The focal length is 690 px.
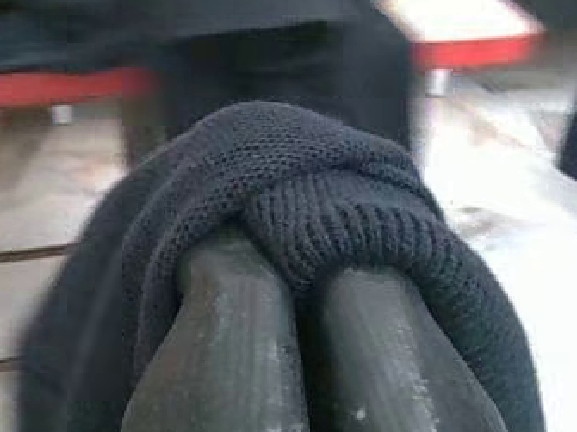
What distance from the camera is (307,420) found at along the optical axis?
62 millimetres

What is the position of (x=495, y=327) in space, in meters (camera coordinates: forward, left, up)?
(0.088, -0.026, -0.014)

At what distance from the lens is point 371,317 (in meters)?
0.07

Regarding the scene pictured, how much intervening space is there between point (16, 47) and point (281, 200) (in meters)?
0.28

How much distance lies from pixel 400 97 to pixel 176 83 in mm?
107

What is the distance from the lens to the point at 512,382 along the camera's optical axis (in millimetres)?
89

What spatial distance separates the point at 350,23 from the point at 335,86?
0.101 ft

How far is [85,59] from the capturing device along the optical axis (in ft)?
1.05

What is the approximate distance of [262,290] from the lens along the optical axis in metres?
0.07

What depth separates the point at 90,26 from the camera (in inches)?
12.55

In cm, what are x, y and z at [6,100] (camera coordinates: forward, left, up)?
(33.8, 14.3, 5.8)

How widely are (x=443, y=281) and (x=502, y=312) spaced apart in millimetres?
14

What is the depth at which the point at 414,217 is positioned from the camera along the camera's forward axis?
0.08 metres

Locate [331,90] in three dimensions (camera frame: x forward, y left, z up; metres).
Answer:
(0.312, -0.019, 0.056)

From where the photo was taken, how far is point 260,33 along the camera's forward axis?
0.950ft

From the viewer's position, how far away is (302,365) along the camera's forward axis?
68 mm
